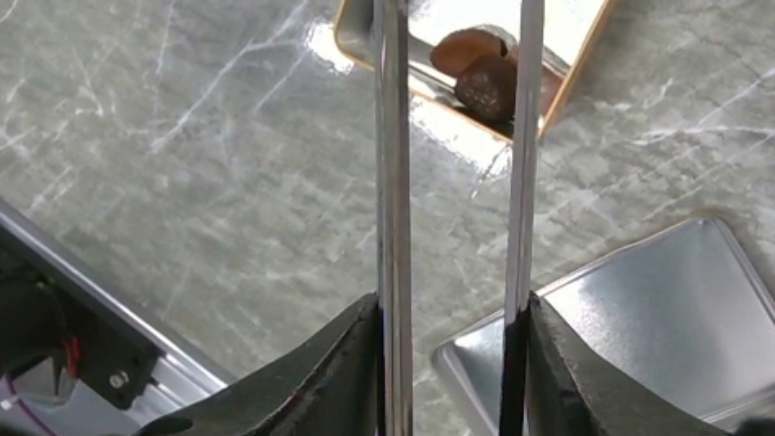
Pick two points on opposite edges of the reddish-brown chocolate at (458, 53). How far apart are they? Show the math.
Actual span: about 3.4 cm
Opposite edges: (434, 65), (494, 36)
Apparent span = sqrt((494 - 434)^2 + (65 - 36)^2) = 67 px
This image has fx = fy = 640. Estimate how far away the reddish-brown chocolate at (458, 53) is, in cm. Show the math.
Distance = focal length * actual span / apparent span = 640 * 3.4 / 67 = 32.5 cm
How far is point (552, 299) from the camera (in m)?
0.374
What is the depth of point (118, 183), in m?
0.445
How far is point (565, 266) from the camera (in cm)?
36.6
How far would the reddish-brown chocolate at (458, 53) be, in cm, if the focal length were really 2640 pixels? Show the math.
Distance = focal length * actual span / apparent span = 2640 * 3.4 / 67 = 134.0 cm
